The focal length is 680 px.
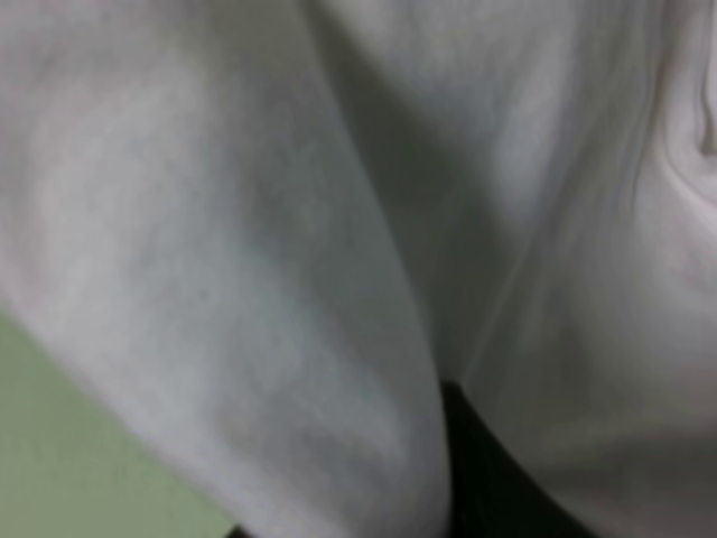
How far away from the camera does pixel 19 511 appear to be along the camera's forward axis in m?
0.19

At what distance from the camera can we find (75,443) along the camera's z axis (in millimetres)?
183

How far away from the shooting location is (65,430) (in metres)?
0.18

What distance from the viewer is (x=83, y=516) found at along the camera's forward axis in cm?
18.2

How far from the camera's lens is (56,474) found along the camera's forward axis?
0.605 feet

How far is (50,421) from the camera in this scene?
0.19 meters

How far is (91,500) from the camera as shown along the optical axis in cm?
18.1

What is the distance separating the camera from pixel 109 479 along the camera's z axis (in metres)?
0.18
